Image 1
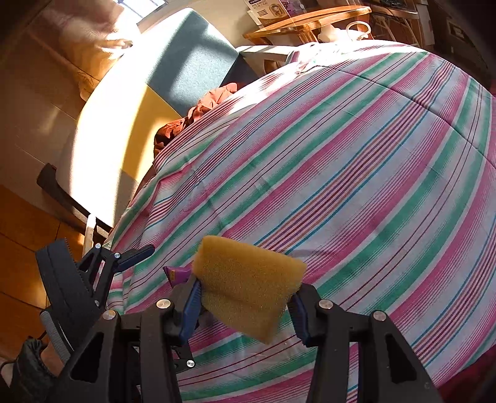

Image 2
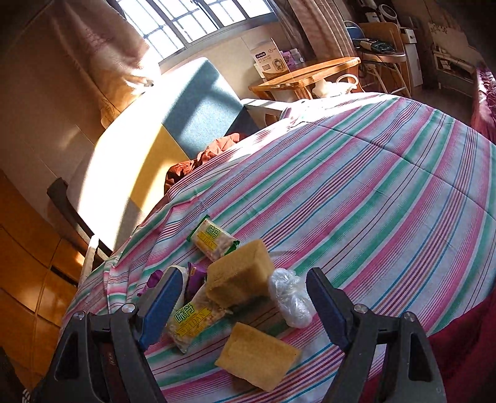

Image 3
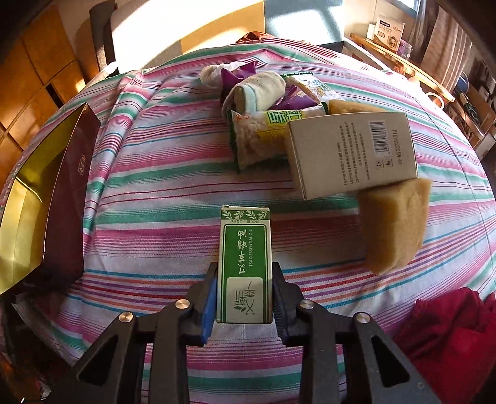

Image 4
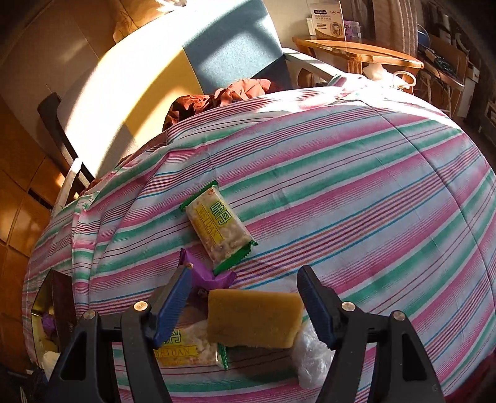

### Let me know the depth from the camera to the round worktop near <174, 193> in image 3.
16.1 centimeters.

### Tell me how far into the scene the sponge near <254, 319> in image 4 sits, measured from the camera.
11.9 centimeters.

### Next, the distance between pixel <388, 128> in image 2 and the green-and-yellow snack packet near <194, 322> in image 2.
48.8 centimeters.

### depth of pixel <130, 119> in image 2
73.2 centimeters.

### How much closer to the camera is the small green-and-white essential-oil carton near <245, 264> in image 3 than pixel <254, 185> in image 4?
14.6 centimeters.

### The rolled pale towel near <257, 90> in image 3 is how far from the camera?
15.2 centimeters.

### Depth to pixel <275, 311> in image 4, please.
11.8 centimeters.

